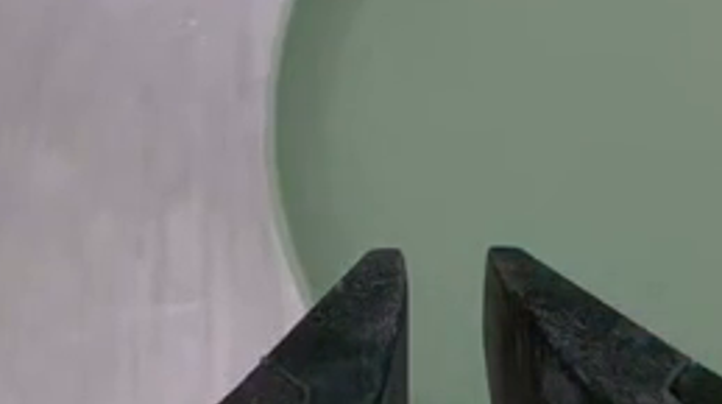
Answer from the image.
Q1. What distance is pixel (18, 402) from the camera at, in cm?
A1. around 22 centimeters

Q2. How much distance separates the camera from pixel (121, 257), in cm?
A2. around 23 centimeters

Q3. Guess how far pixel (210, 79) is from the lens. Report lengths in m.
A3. around 0.24 meters

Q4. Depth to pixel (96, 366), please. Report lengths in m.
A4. around 0.22 meters

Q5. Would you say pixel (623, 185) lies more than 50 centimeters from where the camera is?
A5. no

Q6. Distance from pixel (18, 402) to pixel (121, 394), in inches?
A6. around 1 inch

